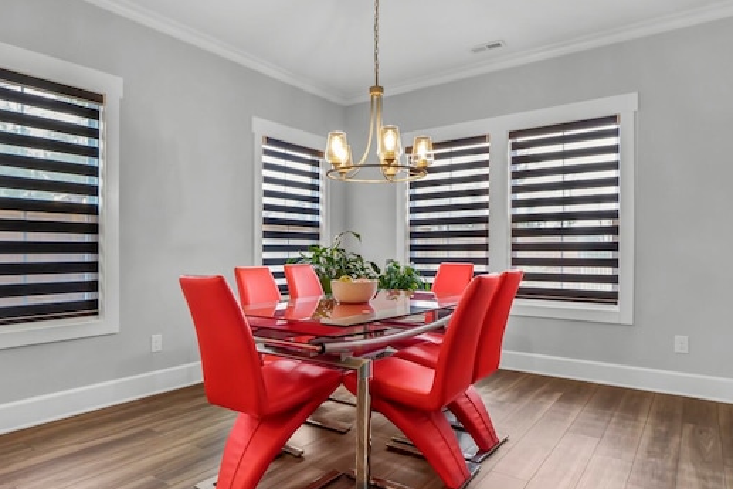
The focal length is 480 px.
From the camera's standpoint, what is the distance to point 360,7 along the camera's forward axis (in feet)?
11.3

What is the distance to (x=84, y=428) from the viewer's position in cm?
282

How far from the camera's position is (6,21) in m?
2.79

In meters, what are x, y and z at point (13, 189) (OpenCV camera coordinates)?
(-2.09, -0.33, 2.79)

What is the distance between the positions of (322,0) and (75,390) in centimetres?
309

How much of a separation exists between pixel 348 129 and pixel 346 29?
5.62 ft

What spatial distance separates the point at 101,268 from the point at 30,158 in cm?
81

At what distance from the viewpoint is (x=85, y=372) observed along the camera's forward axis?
3.13 metres

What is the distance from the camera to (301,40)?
4000 mm

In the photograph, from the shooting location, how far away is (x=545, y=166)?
422 cm

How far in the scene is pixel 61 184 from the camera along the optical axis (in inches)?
118

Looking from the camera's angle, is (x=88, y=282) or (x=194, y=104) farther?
(x=194, y=104)

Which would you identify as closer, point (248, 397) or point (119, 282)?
point (248, 397)

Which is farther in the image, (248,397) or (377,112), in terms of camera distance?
(377,112)

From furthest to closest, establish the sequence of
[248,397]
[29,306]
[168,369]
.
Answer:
[168,369] → [29,306] → [248,397]

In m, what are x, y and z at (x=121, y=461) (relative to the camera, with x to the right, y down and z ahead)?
(-1.25, 1.10, 2.40)

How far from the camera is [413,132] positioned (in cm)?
498

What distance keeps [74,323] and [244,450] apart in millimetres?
1760

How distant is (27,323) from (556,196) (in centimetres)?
397

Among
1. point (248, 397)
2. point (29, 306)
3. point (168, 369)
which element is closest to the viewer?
point (248, 397)

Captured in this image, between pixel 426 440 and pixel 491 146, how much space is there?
306cm

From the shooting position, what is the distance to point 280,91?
4655 millimetres

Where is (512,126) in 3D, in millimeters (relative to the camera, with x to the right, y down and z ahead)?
(1294, -1045, 4372)
